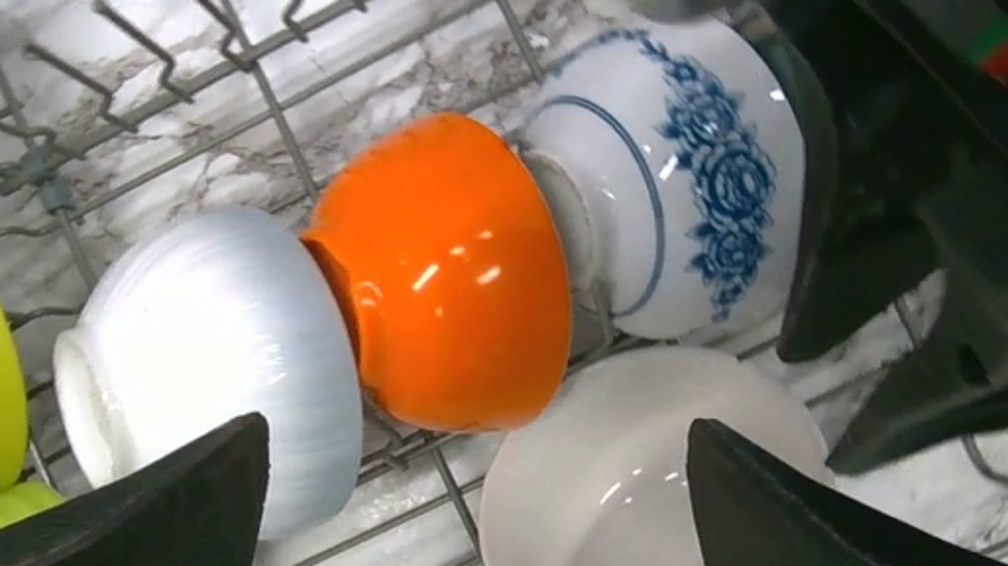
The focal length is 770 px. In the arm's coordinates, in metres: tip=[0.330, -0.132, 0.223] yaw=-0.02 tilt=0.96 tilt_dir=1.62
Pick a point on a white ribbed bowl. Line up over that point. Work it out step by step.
White ribbed bowl: pixel (211, 327)
Where the gripper would land: (526, 421)
Offset right in the image ≈ -0.089 m
Offset up in the image ≈ 0.028 m
Image right, in the arm's axes = (cos(yaw), sin(yaw)) = (cos(-0.02), sin(-0.02)) = (1.000, -0.020)
Image up, in the arm's axes = (-sin(yaw), cos(yaw)) = (0.020, 1.000)
Move = offset right × image right + offset up × image up = -0.089 × (1.000, -0.020) + 0.028 × (0.020, 1.000) = (-0.088, 0.030) m
Goal = tip + move = (0.330, -0.132) + (-0.088, 0.030) = (0.242, -0.102) m
Distance to move = √((-0.088)² + 0.030²) = 0.093 m
Lined up already (within 0.02 m)? 0.093 ≥ 0.02, so no
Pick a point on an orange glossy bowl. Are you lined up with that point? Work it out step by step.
Orange glossy bowl: pixel (433, 238)
Where the gripper would land: (526, 421)
Offset right in the image ≈ -0.025 m
Offset up in the image ≈ 0.056 m
Image right, in the arm's axes = (cos(yaw), sin(yaw)) = (cos(-0.02), sin(-0.02)) = (1.000, -0.020)
Image up, in the arm's axes = (-sin(yaw), cos(yaw)) = (0.020, 1.000)
Move = offset right × image right + offset up × image up = -0.025 × (1.000, -0.020) + 0.056 × (0.020, 1.000) = (-0.024, 0.057) m
Goal = tip + move = (0.330, -0.132) + (-0.024, 0.057) = (0.306, -0.075) m
Distance to move = √((-0.024)² + 0.057²) = 0.062 m
Lined up (within 0.02 m)? 0.062 ≥ 0.02, so no
